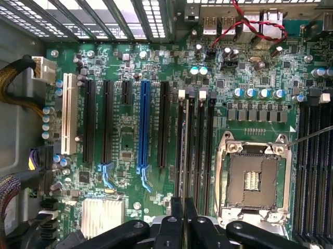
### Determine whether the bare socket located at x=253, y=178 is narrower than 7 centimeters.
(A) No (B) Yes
B

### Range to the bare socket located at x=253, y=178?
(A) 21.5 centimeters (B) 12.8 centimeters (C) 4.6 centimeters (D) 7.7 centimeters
A

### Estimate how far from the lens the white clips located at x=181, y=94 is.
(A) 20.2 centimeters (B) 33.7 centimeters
A

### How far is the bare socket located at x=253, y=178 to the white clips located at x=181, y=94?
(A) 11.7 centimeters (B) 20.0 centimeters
A

